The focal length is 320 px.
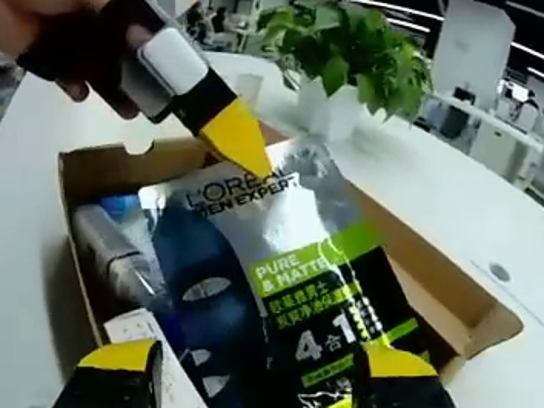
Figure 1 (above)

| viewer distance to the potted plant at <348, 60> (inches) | 21.2 |
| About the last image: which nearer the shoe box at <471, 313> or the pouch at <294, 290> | pouch |
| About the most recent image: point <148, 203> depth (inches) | 6.8 |
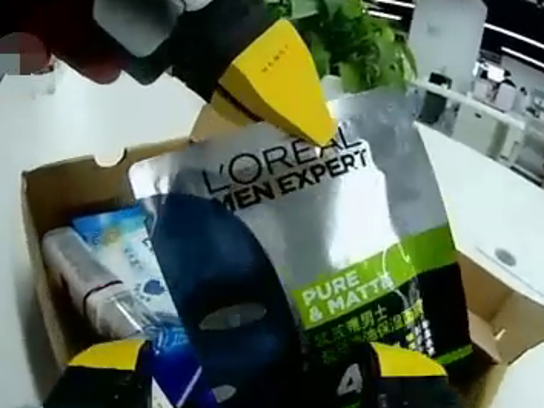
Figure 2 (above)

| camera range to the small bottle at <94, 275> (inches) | 6.5 |
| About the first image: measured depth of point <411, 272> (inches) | 12.3 |
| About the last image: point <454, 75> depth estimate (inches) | 172.0 |
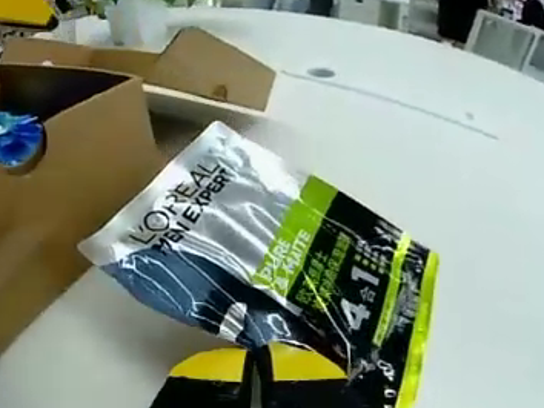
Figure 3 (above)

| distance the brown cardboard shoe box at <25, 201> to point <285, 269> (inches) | 4.6 |
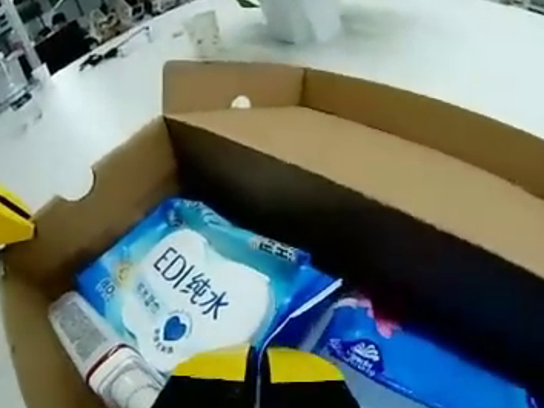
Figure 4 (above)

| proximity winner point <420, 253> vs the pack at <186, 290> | point <420, 253> |
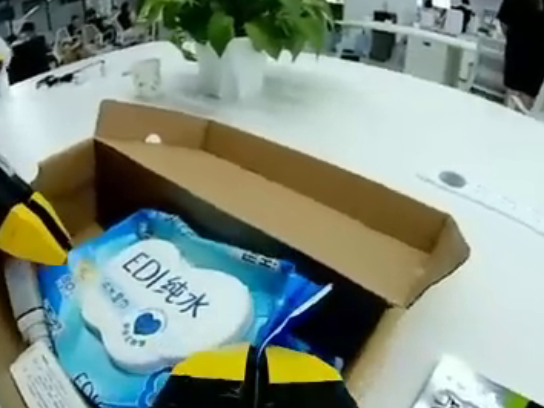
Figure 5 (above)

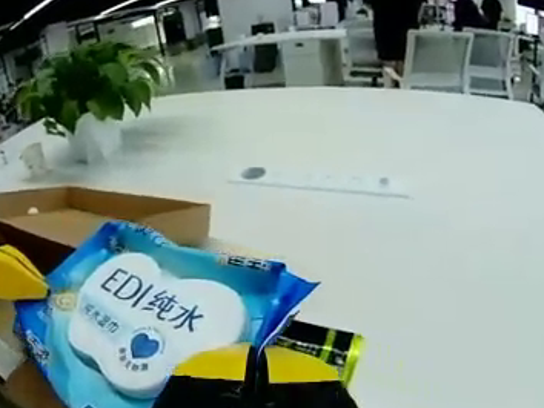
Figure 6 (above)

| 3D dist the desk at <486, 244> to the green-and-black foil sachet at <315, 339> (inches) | 9.2 |
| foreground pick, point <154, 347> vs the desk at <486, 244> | point <154, 347> |
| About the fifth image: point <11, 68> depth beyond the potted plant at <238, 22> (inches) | 48.5 |
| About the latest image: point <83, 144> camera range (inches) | 27.2 |
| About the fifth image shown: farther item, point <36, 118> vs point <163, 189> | point <36, 118> |
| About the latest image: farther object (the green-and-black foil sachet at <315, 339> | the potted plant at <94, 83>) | potted plant |
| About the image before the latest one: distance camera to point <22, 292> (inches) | 7.2 |
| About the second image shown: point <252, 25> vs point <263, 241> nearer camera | point <252, 25> |
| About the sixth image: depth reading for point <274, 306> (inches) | 5.2 |
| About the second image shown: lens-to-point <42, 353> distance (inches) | 6.4 |
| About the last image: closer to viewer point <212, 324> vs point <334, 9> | point <212, 324> |
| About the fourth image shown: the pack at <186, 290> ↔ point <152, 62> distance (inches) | 26.5 |
